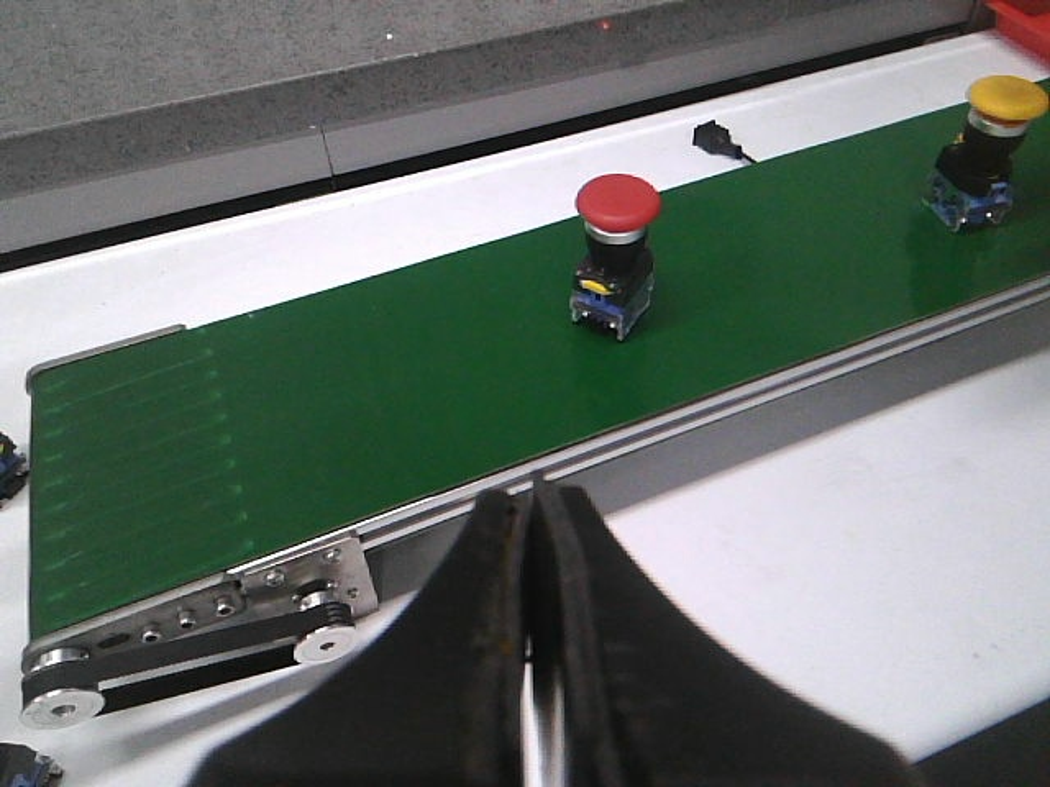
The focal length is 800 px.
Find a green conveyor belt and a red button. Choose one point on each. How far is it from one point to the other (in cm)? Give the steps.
Green conveyor belt: pixel (202, 450), depth ≈ 36.8 cm
Red button: pixel (617, 204), depth ≈ 34.2 cm
Offset across the image ≈ 21.5 cm
Depth offset = 36.8 - 34.2 = 2.6 cm
Distance = √(offset across the image² + depth offset²) = √(21.5² + 2.6²) = 21.7 cm
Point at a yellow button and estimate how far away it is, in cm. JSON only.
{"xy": [1011, 99], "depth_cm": 39.0}
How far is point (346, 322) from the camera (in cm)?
41.9
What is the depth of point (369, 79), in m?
0.552
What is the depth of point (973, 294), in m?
0.411
